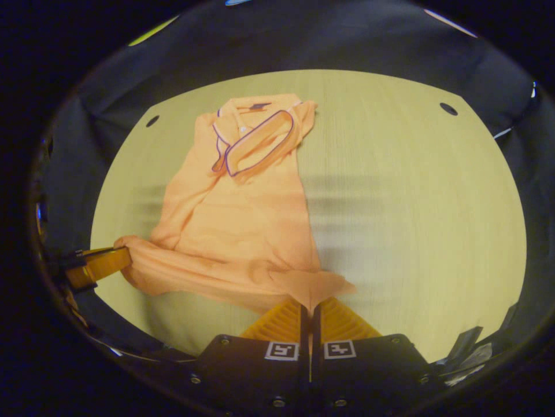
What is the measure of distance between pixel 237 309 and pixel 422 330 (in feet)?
0.788

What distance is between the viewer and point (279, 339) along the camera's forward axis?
0.074 m

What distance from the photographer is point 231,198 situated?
0.824 feet

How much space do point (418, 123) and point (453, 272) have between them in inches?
12.32

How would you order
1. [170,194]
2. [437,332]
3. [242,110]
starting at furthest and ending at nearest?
[242,110]
[170,194]
[437,332]

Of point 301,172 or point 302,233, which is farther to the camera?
point 301,172

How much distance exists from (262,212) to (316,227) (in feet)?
0.233

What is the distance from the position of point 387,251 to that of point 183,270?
25.3cm

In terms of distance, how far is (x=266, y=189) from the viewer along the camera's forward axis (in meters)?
0.243

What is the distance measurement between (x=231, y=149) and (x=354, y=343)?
283 millimetres

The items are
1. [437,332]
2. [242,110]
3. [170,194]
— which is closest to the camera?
[437,332]

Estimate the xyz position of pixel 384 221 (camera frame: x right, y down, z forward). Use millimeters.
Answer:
(130, 18, 199)

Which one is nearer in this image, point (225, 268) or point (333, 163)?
point (225, 268)

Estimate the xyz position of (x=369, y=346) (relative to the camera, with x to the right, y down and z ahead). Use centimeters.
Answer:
(3.7, 7.0, 5.3)

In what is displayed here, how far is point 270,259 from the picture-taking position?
206mm

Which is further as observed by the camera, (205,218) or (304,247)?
(205,218)

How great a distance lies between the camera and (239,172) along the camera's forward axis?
23.7 cm

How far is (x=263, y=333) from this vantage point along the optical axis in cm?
8.1

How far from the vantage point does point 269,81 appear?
1.266 ft

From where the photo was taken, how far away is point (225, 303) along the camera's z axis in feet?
0.655

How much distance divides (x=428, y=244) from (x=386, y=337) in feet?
0.600

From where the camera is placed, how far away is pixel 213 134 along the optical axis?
0.319 metres

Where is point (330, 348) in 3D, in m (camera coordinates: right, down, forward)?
(0.020, 0.071, 0.058)
